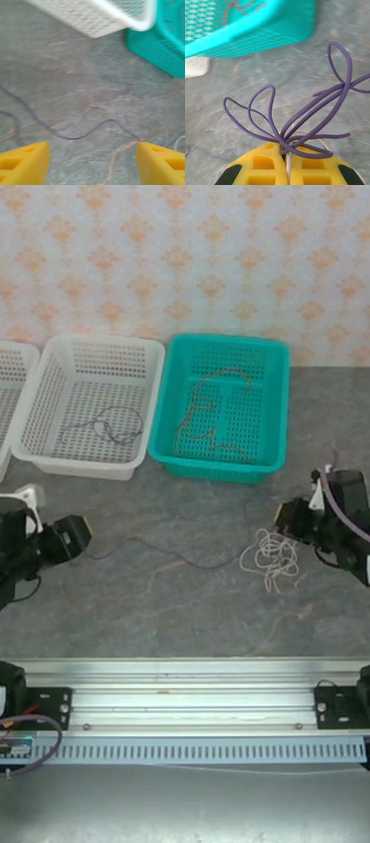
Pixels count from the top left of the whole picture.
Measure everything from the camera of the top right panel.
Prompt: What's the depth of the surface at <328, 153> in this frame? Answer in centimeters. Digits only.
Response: 7.1

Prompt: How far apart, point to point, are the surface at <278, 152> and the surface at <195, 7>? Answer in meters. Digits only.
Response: 0.320

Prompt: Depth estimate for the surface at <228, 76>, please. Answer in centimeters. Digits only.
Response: 31.5

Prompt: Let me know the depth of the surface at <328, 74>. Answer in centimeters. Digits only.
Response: 17.9

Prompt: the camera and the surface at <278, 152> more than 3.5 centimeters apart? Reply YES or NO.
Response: YES

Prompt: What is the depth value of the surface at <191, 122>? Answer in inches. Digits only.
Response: 15.4

